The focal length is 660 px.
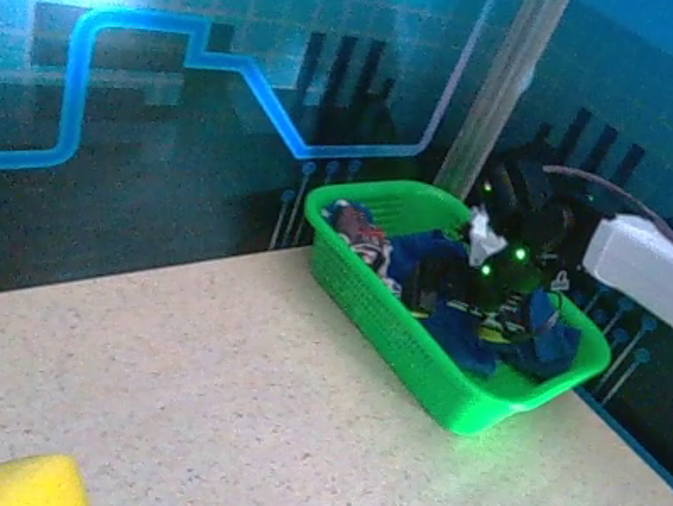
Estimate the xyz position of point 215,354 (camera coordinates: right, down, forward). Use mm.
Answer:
(-123, 105, 694)

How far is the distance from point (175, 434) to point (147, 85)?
0.316 meters

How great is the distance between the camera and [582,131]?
2.685ft

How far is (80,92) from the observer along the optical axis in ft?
1.925

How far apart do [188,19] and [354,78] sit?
220 millimetres

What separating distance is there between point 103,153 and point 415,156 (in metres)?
0.429

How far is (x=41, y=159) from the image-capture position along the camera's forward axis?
23.85 inches

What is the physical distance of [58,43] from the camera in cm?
55.0

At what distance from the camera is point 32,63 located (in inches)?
21.61

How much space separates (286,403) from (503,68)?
526mm

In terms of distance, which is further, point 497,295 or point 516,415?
point 516,415

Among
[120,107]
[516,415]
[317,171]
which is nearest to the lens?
[120,107]

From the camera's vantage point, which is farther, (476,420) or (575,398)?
(575,398)

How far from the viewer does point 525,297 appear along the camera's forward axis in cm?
70.9

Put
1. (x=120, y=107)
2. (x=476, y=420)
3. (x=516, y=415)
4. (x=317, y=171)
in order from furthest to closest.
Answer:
(x=317, y=171) > (x=516, y=415) > (x=476, y=420) > (x=120, y=107)

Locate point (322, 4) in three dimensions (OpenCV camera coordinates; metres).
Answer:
(-0.013, -0.251, 0.666)

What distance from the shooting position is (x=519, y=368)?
0.799 meters

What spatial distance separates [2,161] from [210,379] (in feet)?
0.886

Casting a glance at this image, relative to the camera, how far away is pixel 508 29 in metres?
0.850

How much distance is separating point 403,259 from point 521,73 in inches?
11.70

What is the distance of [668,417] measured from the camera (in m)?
0.778

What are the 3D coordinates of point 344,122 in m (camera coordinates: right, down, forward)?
(0.011, -0.156, 0.794)

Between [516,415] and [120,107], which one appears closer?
[120,107]
